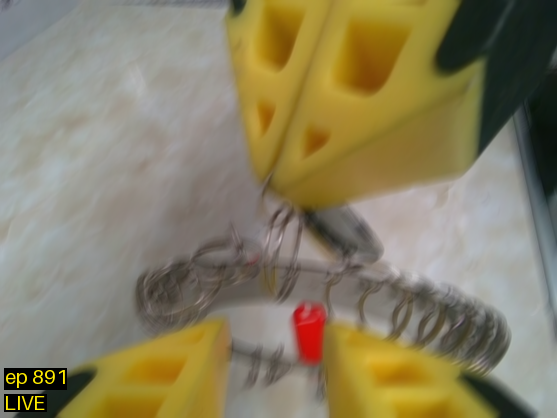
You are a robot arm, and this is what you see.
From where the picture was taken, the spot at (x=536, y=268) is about 252 mm away.
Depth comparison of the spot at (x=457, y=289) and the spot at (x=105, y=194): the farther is the spot at (x=105, y=194).
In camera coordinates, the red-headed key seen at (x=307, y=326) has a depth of 237 mm.
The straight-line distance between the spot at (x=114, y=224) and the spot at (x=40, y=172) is 125 mm.
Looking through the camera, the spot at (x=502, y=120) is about 68 mm away.
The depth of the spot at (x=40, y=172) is 358 mm.
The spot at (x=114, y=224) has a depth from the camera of 308 mm.
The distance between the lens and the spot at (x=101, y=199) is 327 mm.
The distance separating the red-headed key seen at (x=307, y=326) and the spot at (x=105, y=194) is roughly 230 mm.
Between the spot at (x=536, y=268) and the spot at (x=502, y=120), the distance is 245 mm.
